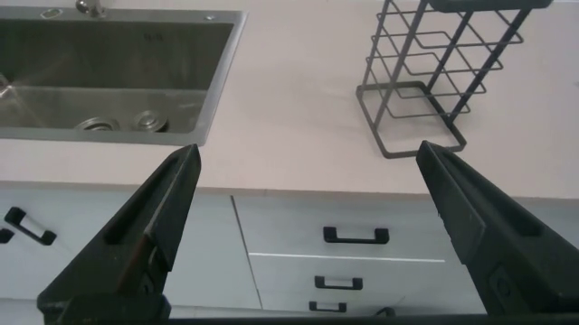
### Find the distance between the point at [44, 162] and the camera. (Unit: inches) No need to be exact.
14 in or so.

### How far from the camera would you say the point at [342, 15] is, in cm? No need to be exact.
The depth is 63 cm.

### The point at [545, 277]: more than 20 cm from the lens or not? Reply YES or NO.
NO

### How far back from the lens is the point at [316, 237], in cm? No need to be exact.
Somewhere near 45 cm.

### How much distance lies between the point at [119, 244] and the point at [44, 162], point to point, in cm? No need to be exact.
Estimated: 36 cm.

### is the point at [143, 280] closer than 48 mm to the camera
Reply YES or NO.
NO

